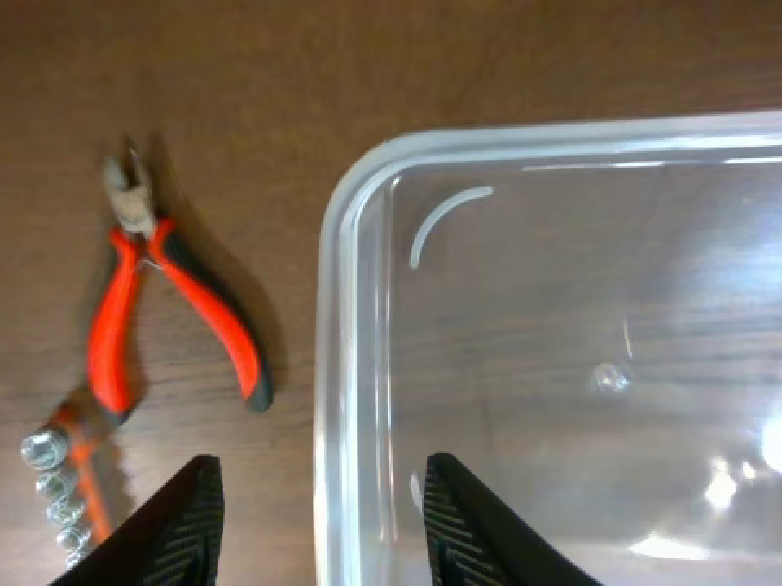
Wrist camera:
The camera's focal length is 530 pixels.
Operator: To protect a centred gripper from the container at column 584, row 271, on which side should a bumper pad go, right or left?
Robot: right
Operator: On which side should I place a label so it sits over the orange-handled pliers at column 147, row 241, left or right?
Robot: left
